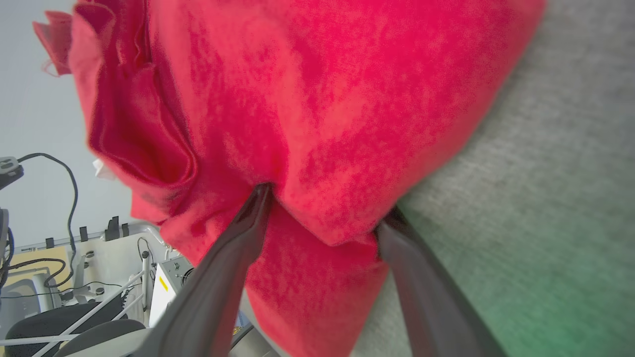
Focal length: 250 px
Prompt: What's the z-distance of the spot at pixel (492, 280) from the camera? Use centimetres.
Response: 6 cm

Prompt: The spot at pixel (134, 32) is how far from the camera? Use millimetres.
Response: 123 mm

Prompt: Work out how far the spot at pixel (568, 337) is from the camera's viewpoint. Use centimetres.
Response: 5 cm

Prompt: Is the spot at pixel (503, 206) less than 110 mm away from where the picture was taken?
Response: yes

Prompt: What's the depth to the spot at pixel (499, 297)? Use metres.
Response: 0.06 m

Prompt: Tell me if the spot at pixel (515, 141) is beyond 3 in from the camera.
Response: no

